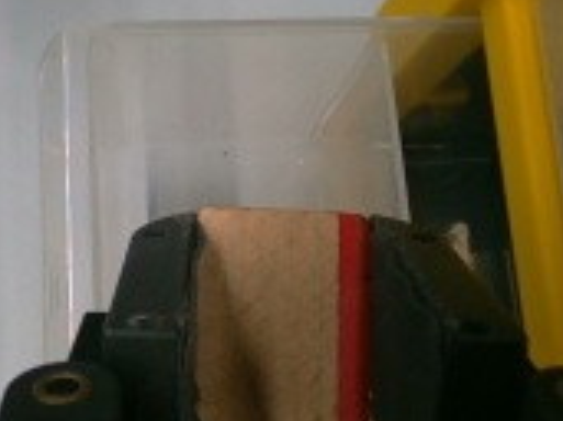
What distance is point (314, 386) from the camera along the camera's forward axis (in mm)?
80

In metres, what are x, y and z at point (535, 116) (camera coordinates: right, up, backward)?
(0.051, 0.019, -0.152)

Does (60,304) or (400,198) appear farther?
(400,198)

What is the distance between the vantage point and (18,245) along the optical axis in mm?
241

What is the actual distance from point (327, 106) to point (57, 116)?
0.279 feet

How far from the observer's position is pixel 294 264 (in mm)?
80

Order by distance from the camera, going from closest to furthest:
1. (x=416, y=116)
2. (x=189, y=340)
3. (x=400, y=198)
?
1. (x=189, y=340)
2. (x=400, y=198)
3. (x=416, y=116)

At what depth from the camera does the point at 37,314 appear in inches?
9.32

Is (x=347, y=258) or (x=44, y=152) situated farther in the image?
(x=44, y=152)

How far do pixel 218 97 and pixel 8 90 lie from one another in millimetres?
102

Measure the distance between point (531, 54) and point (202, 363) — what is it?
107 mm

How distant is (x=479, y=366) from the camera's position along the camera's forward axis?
70mm

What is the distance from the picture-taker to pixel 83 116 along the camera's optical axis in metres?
0.150

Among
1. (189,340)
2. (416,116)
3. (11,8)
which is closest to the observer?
(189,340)

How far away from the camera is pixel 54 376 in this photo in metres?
0.066

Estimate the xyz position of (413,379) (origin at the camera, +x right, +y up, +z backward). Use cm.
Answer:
(1.3, -1.7, -7.5)

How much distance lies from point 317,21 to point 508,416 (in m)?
0.113

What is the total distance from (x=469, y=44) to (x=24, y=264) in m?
0.158

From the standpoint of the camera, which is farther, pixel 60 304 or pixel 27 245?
pixel 27 245

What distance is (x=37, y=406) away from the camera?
2.42 inches

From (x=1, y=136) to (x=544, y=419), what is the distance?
0.226m

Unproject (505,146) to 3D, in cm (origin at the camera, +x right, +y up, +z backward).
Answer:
(4.7, 1.4, -15.8)

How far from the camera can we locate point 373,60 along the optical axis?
17.5 cm
